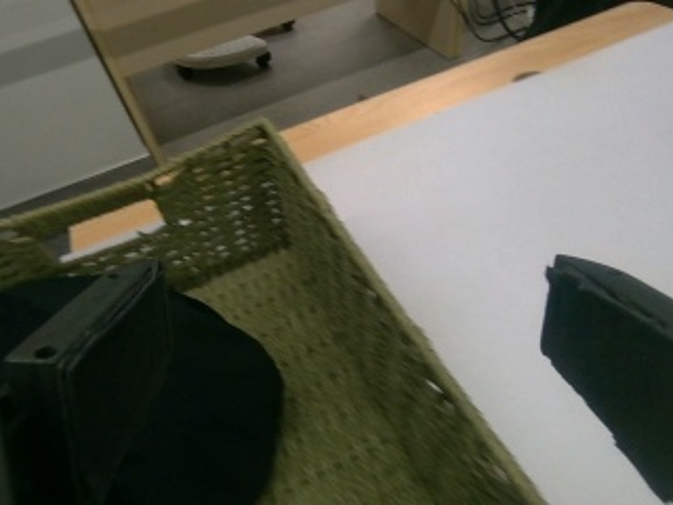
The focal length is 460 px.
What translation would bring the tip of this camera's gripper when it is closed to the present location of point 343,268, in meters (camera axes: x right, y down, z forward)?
(0.001, 0.001, 0.133)

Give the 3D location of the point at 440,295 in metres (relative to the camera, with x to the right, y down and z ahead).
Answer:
(0.077, 0.032, 0.344)

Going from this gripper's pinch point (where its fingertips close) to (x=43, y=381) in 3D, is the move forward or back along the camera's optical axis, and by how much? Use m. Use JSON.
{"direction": "back", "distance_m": 0.057}

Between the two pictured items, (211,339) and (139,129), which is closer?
(211,339)

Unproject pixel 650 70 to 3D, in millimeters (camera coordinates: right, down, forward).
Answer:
(333, -193, 501)

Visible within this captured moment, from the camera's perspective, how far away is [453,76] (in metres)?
0.576

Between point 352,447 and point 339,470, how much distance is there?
1.5 cm

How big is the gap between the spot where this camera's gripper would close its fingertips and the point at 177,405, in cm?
14.9

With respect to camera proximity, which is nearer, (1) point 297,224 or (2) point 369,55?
(1) point 297,224

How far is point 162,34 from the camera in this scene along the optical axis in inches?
50.41

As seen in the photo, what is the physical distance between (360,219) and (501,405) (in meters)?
0.188

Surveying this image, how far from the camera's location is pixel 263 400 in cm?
25.3

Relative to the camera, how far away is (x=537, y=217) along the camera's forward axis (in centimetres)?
38.4

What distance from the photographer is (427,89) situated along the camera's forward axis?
56.4 cm

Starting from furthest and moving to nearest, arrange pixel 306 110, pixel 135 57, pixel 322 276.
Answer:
1. pixel 306 110
2. pixel 135 57
3. pixel 322 276

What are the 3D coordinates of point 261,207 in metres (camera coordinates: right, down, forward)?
(-0.058, -0.035, 0.352)

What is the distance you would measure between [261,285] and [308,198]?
0.378ft

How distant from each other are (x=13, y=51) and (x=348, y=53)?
1.208 metres

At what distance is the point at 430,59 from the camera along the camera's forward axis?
1781mm

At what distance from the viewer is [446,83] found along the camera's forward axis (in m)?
0.568

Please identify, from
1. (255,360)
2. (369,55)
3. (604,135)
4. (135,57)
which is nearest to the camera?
(255,360)

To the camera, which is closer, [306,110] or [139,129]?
[139,129]

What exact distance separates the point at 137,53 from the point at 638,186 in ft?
4.331

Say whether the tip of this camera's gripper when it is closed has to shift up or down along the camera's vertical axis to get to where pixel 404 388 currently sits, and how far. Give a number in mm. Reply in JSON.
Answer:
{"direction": "down", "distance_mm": 58}

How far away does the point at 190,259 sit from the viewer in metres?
0.351

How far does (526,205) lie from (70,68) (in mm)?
1276

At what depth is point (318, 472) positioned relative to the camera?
26.4 centimetres
